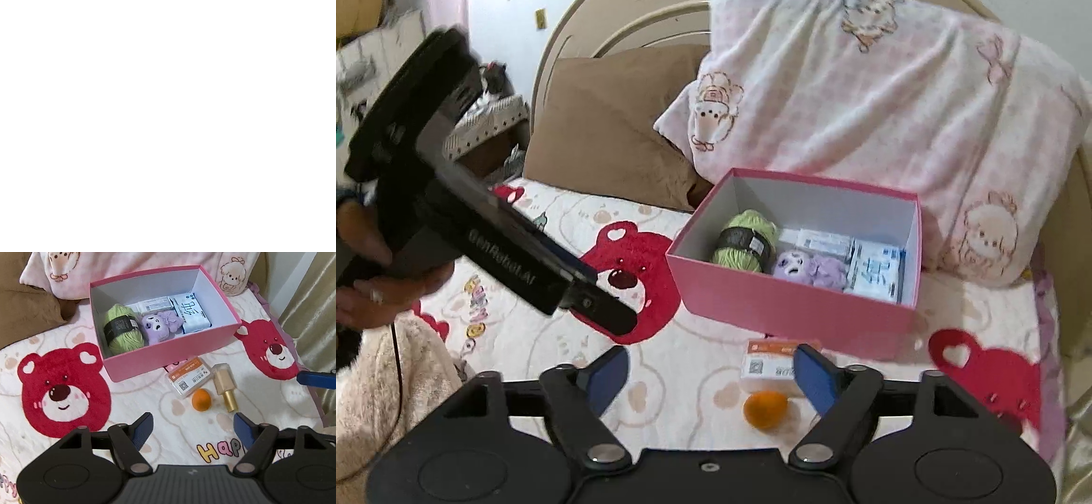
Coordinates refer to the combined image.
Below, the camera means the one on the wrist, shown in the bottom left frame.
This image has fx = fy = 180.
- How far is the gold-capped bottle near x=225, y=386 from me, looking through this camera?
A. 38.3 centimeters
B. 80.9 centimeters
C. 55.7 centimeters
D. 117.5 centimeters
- A
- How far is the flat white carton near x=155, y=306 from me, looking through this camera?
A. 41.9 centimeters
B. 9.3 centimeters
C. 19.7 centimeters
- A
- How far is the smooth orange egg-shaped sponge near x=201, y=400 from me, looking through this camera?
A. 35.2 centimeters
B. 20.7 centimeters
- A
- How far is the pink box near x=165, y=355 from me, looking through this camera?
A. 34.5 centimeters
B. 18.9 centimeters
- A
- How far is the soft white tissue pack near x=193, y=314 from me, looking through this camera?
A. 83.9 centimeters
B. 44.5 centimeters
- B
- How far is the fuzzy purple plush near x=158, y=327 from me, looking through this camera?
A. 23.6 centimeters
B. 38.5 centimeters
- B
